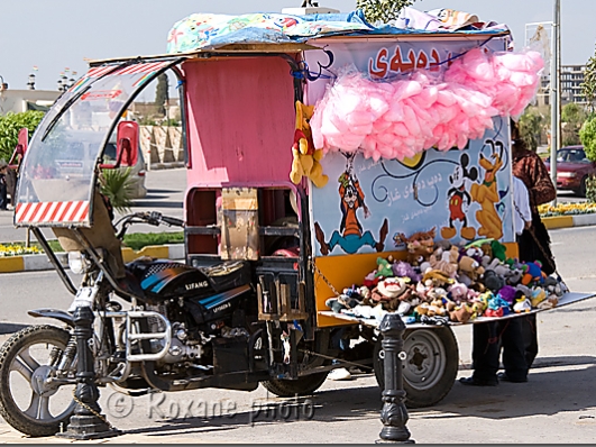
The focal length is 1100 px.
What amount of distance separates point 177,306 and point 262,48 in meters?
1.80

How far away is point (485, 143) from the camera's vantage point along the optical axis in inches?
321

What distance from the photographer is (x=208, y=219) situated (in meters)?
8.68

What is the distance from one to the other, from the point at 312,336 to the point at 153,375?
1146 mm

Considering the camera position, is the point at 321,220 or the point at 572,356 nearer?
the point at 321,220

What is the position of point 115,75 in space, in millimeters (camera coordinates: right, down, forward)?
(-1216, -981, 7309)

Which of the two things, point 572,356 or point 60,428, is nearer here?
point 60,428

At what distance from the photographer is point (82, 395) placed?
6767 millimetres

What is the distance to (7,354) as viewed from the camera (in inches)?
269

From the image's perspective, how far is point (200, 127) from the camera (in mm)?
8427

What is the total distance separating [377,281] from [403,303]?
0.28 meters

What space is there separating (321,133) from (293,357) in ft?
5.19

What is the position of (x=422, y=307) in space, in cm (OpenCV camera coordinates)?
(83, 56, 733)

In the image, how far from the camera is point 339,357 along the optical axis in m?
7.90

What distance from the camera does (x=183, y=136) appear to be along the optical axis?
8623mm

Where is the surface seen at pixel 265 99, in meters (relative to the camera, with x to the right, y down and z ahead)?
(-0.23, -0.88, 7.80)

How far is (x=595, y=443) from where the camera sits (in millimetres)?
6645

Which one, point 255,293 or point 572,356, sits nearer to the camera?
point 255,293

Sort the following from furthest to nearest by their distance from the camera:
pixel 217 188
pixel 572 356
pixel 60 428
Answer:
pixel 572 356, pixel 217 188, pixel 60 428

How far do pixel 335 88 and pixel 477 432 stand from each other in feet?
7.98

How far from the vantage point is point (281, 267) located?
25.2ft

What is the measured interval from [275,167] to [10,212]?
19.3 meters

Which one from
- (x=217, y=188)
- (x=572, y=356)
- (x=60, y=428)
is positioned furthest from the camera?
(x=572, y=356)
